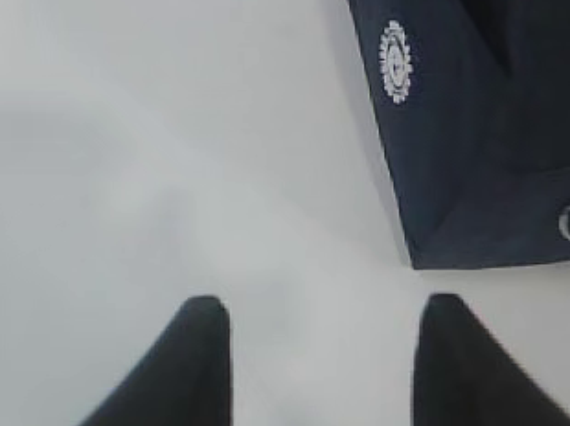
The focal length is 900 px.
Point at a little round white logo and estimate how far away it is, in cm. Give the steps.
Pixel: (398, 59)
Opposite edges: (392, 20), (399, 103)
Size in the image = √((399 − 392)² + (103 − 20)²) = 83 px
Actual size ≈ 3.3 cm
Depth = focal length × actual size / size in the image = 900 × 3.3 / 83 = 35.8 cm
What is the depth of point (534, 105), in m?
0.290
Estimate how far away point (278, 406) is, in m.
0.337
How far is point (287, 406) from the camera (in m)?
0.337
